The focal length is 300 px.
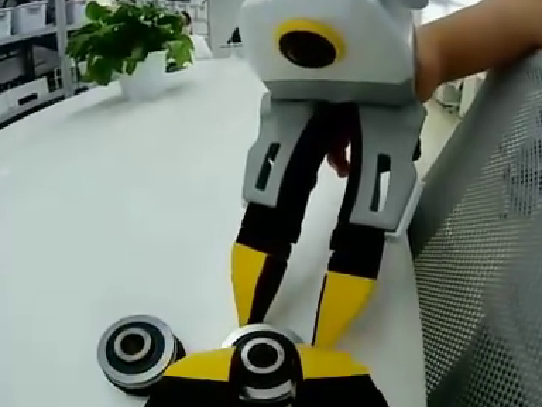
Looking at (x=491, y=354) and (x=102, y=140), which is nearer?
(x=491, y=354)

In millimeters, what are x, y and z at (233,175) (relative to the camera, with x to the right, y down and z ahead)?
(-40, -29, 315)

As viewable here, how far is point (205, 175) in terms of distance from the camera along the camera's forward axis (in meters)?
0.317

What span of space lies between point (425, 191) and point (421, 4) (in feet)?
0.612

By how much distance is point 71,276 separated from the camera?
0.183m

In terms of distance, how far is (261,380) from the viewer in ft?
0.371

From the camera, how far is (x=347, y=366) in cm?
8.6

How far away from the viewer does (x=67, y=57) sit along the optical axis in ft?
5.918

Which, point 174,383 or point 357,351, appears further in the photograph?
point 357,351

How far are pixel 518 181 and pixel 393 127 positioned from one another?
0.110 metres

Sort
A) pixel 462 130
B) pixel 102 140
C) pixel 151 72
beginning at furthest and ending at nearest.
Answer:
1. pixel 151 72
2. pixel 102 140
3. pixel 462 130

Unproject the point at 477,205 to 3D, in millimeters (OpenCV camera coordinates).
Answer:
(149, 0, 178)

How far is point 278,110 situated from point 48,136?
62.8 cm

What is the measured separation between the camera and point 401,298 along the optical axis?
0.558 feet

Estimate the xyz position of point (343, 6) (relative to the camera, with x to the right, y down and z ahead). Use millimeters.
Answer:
(25, -68, 85)

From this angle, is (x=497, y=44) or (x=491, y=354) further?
(x=497, y=44)

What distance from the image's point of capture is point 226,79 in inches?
36.86

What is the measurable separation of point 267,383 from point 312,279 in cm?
8.7

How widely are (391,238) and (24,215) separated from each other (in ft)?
1.168

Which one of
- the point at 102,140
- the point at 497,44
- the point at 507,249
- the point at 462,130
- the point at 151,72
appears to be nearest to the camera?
the point at 507,249

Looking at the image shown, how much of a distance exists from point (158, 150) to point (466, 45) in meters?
0.380

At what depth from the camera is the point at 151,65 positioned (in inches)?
27.52

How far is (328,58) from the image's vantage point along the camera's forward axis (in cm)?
10.7
